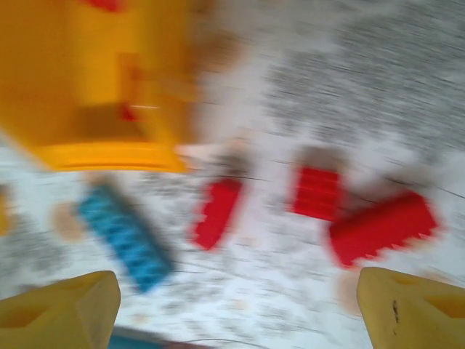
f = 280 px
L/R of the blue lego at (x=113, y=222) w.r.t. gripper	left
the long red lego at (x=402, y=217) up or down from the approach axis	down
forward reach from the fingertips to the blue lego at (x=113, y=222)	12.2 cm
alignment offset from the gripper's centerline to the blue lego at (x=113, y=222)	9.8 cm to the left; 6.0 cm down
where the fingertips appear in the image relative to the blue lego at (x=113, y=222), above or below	below
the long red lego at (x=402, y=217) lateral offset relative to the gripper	10.3 cm to the right
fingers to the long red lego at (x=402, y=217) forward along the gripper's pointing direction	7.5 cm
